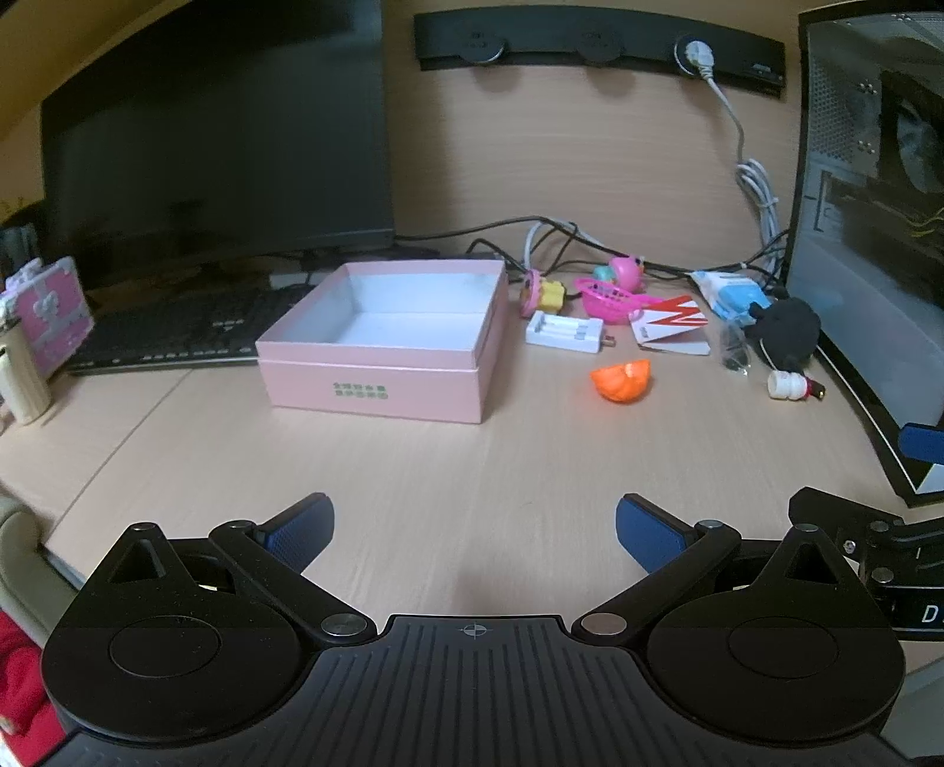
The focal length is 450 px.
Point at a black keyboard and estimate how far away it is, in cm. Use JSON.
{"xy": [207, 328], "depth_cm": 47.6}
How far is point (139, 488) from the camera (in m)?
0.30
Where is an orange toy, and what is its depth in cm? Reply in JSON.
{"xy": [620, 382], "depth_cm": 35.6}
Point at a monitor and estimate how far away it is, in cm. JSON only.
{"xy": [230, 131], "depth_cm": 43.5}
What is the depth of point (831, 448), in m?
0.29
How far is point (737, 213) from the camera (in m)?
0.51
